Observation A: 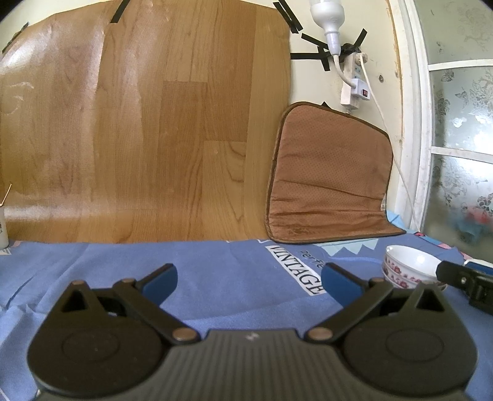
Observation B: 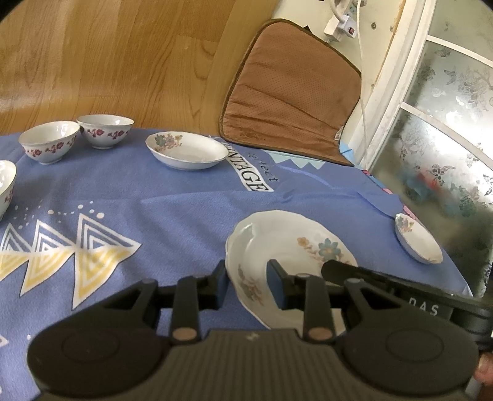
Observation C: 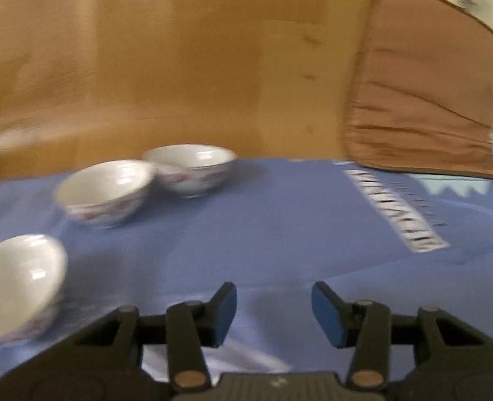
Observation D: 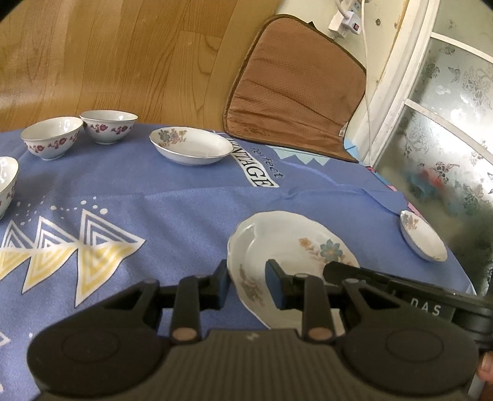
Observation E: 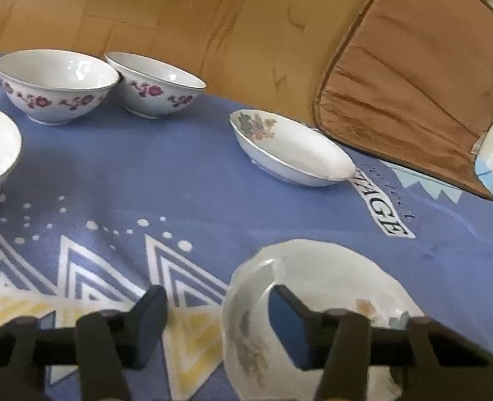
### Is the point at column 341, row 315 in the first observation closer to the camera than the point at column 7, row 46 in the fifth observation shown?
Yep.

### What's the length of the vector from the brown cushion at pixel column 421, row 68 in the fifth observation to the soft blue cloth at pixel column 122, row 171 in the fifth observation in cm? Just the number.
46.7

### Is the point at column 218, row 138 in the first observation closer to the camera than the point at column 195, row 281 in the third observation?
Nope.

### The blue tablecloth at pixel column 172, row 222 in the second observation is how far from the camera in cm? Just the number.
19.6

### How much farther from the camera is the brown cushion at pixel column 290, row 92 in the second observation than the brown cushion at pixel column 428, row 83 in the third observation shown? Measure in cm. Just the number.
8.4

